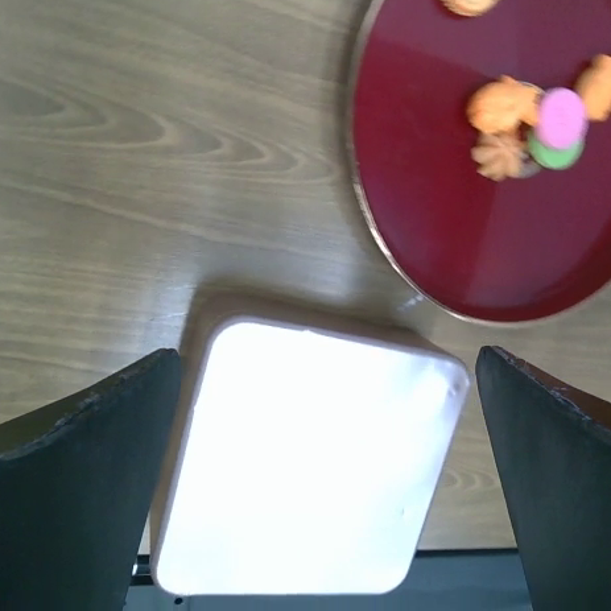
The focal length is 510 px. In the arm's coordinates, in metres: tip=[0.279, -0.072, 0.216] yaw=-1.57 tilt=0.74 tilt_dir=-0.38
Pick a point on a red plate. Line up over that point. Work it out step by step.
Red plate: at (500, 261)
Going straight down, the gripper lands at: (230, 259)
Offset right in the picture ≈ 0.215 m
Offset up in the picture ≈ -0.014 m
Picture right, in the arm's axes = (cos(yaw), sin(yaw)) = (cos(-1.57), sin(-1.57)) = (0.001, -1.000)
Picture up, in the arm's axes = (-sin(yaw), cos(yaw)) = (1.000, 0.001)
Move = offset right · picture right + offset up · picture up = 0.215 · (0.001, -1.000) + (-0.014) · (1.000, 0.001) = (-0.014, -0.215) m
Target = tip + move = (0.279, -0.072) + (-0.014, -0.215) = (0.265, -0.287) m
Distance to move = √((-0.014)² + (-0.215)²) = 0.215 m
Lined up already (within 0.02 m)? 0.215 ≥ 0.02, so no
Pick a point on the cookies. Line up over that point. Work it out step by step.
Cookies: at (507, 110)
Going straight down, the gripper lands at: (230, 259)
Offset right in the picture ≈ 0.196 m
Offset up in the picture ≈ 0.099 m
Picture right, in the arm's axes = (cos(yaw), sin(yaw)) = (cos(-1.57), sin(-1.57)) = (0.001, -1.000)
Picture up, in the arm's axes = (-sin(yaw), cos(yaw)) = (1.000, 0.001)
Move = offset right · picture right + offset up · picture up = 0.196 · (0.001, -1.000) + 0.099 · (1.000, 0.001) = (0.099, -0.196) m
Target = tip + move = (0.279, -0.072) + (0.099, -0.196) = (0.378, -0.268) m
Distance to move = √(0.099² + (-0.196)²) = 0.220 m
Lined up already (within 0.02 m)? 0.220 ≥ 0.02, so no
